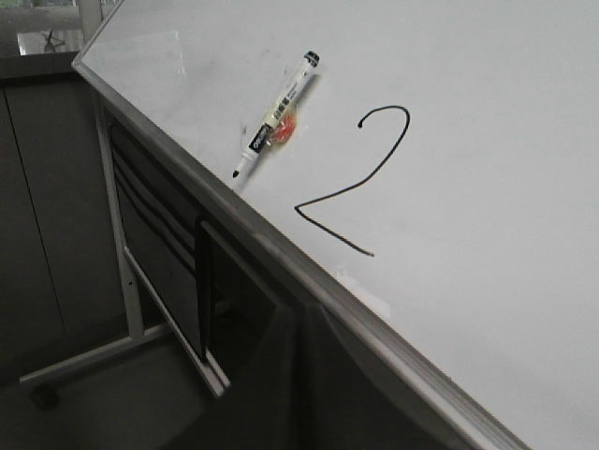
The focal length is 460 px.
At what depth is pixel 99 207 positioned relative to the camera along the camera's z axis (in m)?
1.095

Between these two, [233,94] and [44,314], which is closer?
[233,94]

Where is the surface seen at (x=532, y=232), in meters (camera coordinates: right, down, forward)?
(0.134, 0.010, 0.271)

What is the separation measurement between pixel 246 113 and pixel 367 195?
7.66 inches

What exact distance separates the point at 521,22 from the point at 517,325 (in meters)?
0.215

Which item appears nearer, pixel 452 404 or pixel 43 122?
pixel 452 404

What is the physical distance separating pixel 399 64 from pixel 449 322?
0.219 m

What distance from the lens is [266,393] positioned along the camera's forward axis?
0.245 feet

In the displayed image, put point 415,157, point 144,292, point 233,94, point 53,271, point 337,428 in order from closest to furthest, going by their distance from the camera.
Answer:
1. point 337,428
2. point 415,157
3. point 233,94
4. point 53,271
5. point 144,292

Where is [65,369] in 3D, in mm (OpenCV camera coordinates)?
(-633, 411, 1233)

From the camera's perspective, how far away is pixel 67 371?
1.239m

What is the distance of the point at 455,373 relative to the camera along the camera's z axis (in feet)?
0.870

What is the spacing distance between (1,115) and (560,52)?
37.93 inches

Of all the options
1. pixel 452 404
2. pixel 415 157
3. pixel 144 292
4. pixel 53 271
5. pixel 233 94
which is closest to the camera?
pixel 452 404

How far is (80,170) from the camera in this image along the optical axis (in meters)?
1.027

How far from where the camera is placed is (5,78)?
861 millimetres

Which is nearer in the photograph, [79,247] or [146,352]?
[79,247]

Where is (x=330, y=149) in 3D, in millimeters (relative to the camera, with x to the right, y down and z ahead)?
(24, -57, 394)

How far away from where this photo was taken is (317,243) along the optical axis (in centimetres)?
36.2

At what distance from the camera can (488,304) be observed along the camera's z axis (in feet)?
0.881

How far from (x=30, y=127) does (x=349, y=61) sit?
0.781 metres

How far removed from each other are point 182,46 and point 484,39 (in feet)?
1.403

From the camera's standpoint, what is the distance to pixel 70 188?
1037 millimetres
